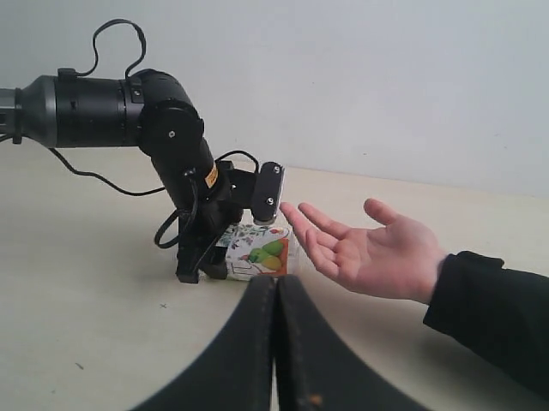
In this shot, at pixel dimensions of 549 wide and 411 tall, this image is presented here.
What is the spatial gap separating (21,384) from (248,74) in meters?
0.53

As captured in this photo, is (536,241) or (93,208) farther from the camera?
(93,208)

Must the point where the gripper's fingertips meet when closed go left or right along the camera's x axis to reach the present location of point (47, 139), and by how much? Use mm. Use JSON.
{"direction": "left", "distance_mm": 182}

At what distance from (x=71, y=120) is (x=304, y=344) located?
0.32 m

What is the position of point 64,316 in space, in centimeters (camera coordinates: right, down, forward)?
(-24.5, 15.0, 50.1)

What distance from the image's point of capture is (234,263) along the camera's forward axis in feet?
1.61

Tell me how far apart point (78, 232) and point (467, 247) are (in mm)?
560

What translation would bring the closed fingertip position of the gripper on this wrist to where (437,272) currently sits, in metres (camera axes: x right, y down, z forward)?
(0.137, 0.038, 0.240)

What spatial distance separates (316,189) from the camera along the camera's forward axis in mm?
718

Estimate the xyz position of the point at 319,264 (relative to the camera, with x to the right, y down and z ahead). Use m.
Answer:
(0.043, 0.071, 0.397)

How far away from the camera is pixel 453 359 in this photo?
434 millimetres

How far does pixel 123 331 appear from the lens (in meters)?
0.48

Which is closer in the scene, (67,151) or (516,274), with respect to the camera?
(516,274)

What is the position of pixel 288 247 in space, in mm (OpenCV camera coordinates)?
(18, 68, 484)

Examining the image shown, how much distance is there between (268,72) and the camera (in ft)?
2.32

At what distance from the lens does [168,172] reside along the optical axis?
40.7 centimetres

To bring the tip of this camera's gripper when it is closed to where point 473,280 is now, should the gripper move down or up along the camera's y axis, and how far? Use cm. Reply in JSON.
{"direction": "down", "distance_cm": 4.0}

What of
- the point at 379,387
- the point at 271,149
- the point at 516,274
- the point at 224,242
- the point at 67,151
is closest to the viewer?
the point at 379,387

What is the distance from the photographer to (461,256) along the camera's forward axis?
36.8cm

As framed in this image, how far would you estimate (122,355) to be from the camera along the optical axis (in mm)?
452

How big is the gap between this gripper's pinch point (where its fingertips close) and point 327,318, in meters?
0.39

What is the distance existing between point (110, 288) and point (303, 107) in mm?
412

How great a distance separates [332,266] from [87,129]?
0.803ft

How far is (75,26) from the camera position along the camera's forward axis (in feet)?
2.55

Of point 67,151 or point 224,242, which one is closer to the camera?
point 224,242

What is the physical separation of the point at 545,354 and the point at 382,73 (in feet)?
1.50

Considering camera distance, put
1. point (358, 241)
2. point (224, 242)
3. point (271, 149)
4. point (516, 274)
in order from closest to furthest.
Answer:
point (516, 274) < point (358, 241) < point (224, 242) < point (271, 149)
